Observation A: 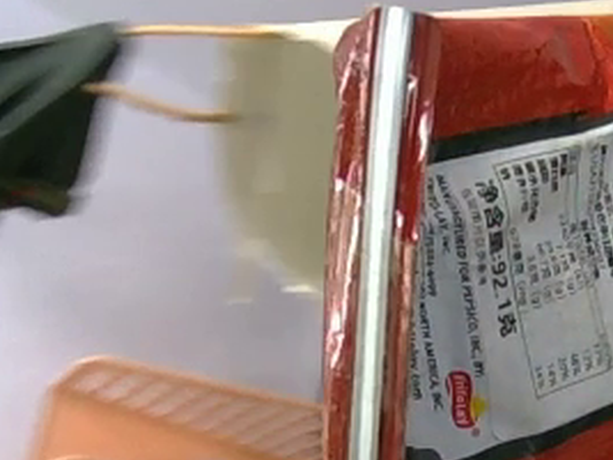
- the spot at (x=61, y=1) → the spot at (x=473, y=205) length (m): 0.845
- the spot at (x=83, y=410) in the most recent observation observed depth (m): 0.753
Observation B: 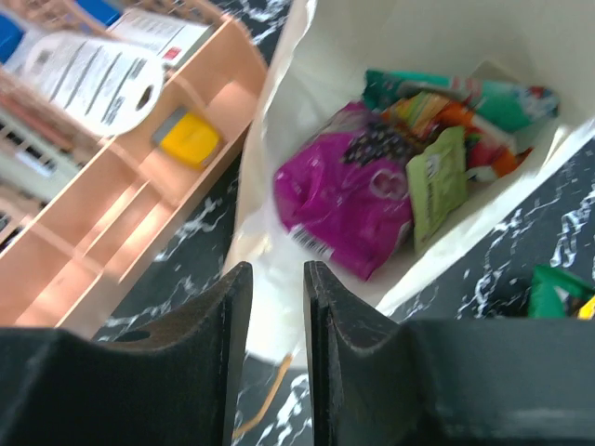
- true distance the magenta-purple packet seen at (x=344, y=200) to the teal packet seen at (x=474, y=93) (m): 0.151
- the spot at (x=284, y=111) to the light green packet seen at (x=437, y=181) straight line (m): 0.180
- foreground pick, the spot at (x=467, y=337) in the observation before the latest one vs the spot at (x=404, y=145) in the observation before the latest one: spot at (x=404, y=145) in the observation before the latest one
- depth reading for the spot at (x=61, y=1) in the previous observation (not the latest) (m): 0.936
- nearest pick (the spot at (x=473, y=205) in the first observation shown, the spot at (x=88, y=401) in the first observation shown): spot at (x=473, y=205) in the first observation shown
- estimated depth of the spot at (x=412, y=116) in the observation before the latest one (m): 0.113
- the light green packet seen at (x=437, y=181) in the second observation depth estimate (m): 0.325
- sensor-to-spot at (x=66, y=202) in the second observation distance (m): 0.270
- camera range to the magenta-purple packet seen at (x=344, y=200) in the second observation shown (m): 0.328
